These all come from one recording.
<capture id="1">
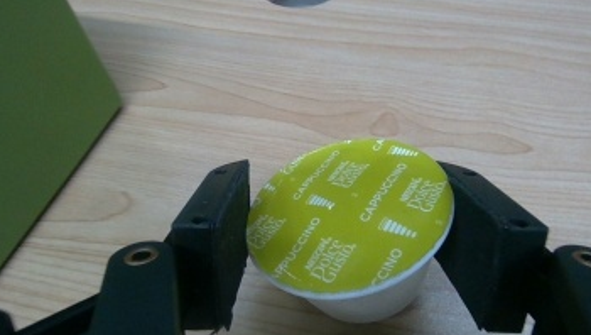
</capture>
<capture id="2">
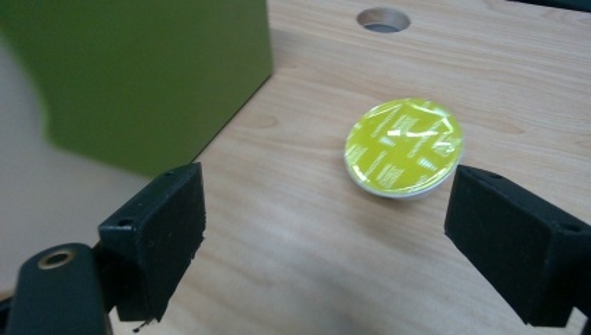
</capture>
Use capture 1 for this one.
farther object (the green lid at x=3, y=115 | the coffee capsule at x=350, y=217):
The green lid
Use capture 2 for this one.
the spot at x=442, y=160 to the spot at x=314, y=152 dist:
72 millimetres
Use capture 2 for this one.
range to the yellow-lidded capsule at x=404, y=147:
159 millimetres
